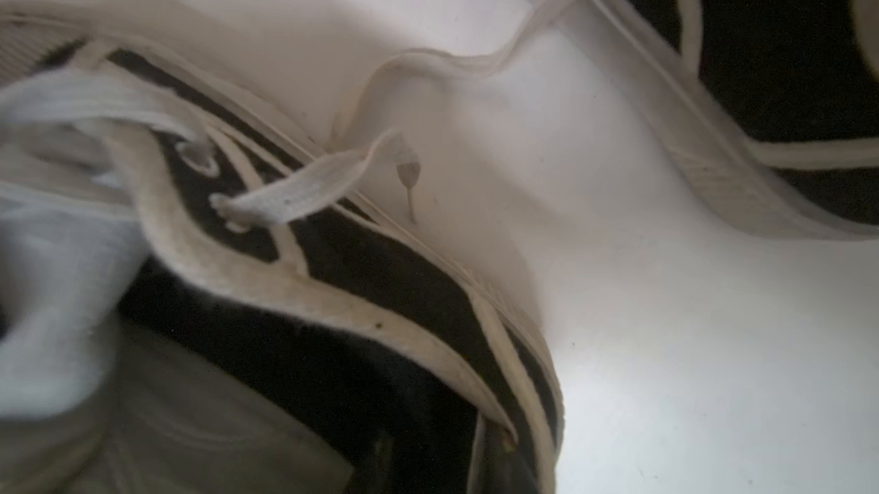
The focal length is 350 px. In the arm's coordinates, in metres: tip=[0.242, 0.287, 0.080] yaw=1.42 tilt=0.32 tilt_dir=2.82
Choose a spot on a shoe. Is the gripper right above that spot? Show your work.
Shoe: pixel (787, 88)
Spot straight below the gripper: (424, 344)
Error right in the picture ≈ 0.088 m
Error up in the picture ≈ 0.089 m
Picture right, in the arm's axes = (cos(yaw), sin(yaw)) = (cos(1.42), sin(1.42)) = (0.150, 0.989)
Picture up, in the arm's axes = (-sin(yaw), cos(yaw)) = (-0.989, 0.150)
Move = error right · picture right + error up · picture up = 0.088 · (0.150, 0.989) + 0.089 · (-0.989, 0.150) = (-0.075, 0.100) m
Target = tip + move = (0.242, 0.287) + (-0.075, 0.100) = (0.167, 0.387) m
Length of the move = √((-0.075)² + 0.100²) = 0.125 m
Lined up (within 0.02 m)? 0.125 ≥ 0.02, so no
